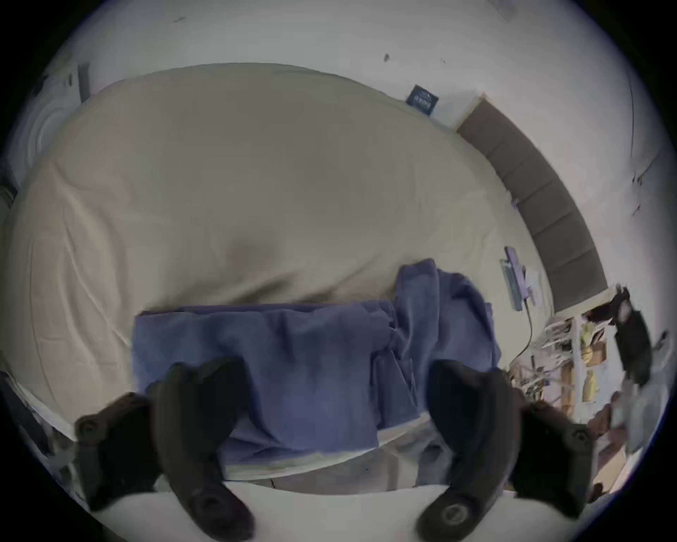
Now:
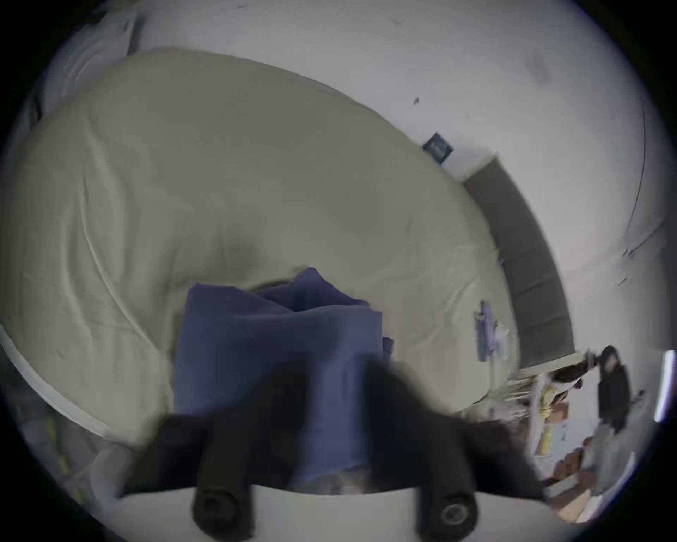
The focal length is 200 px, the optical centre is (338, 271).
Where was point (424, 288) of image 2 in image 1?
[443, 244]
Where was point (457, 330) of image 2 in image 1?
[487, 282]
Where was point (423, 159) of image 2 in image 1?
[411, 114]
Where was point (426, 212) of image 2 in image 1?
[427, 165]
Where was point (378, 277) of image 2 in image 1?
[392, 243]
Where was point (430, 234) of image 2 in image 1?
[436, 187]
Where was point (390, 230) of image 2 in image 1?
[393, 191]
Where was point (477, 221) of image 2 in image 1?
[482, 166]
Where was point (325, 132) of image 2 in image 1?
[299, 110]
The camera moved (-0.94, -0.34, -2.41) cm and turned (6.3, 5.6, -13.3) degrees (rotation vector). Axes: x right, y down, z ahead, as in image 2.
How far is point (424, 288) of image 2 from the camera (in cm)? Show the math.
Match in image 1: (443, 244)
Lens distortion: too large to triangulate
Depth ≈ 36.1 cm
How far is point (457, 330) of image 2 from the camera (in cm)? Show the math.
Match in image 1: (487, 282)
Lens distortion: too large to triangulate
Depth ≈ 38.7 cm
